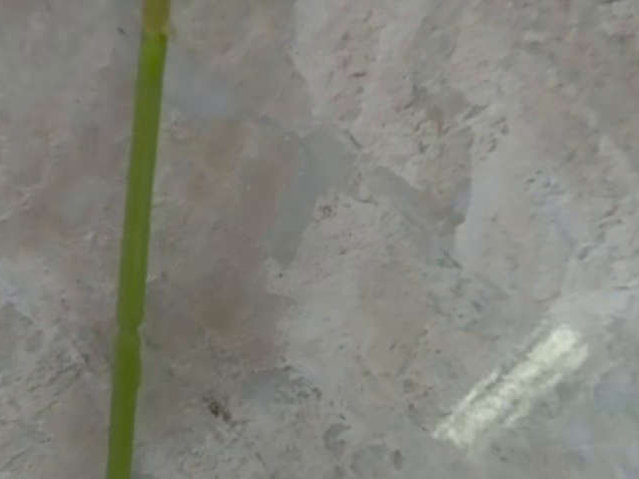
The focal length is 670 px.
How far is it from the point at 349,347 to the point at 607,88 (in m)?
0.065

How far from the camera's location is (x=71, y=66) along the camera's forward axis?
0.427ft

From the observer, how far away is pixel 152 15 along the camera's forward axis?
5.12 inches

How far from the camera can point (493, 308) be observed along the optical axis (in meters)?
0.128

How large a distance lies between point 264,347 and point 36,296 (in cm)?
4.6

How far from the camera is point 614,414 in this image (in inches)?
5.00

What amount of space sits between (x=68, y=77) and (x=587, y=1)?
9.8 cm

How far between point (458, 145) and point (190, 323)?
0.060 metres

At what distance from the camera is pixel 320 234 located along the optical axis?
12.9 cm

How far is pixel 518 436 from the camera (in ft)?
0.416

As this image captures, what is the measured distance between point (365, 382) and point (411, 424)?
11 mm

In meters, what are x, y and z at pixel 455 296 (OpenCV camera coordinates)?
(0.024, 0.010, 0.128)

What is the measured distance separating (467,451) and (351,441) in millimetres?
22

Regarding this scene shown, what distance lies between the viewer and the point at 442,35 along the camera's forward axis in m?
0.130

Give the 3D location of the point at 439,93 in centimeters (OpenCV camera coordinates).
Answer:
(2.1, -2.5, 12.9)

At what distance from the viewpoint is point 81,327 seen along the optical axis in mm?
128

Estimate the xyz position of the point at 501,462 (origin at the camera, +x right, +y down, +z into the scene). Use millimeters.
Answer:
(33, 39, 127)

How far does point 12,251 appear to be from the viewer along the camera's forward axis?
0.129 m
